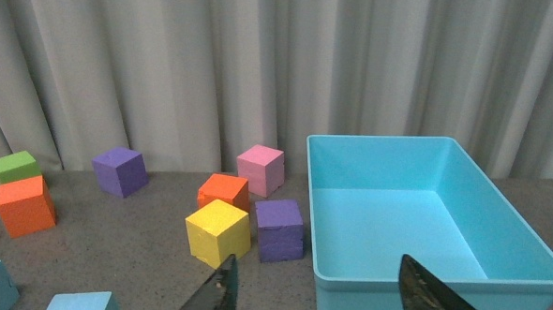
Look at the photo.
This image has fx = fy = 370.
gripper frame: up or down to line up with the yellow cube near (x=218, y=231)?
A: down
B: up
A
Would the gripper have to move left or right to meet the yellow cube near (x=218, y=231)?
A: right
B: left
B
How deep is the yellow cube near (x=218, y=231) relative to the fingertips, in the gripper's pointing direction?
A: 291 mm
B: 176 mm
A
